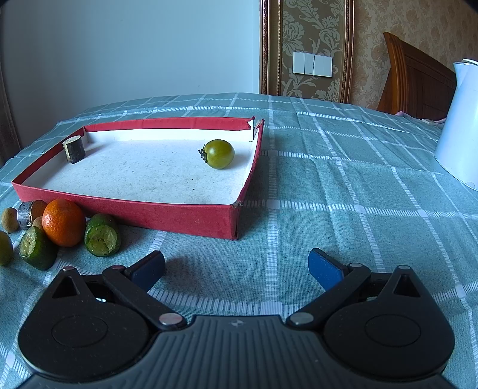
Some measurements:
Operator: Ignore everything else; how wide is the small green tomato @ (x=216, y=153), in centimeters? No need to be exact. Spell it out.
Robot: three centimetres
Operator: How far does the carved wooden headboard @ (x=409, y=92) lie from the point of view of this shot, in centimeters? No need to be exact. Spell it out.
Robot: seventy-three centimetres
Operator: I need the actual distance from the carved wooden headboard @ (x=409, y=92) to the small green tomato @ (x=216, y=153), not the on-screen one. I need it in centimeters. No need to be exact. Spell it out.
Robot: one hundred seven centimetres
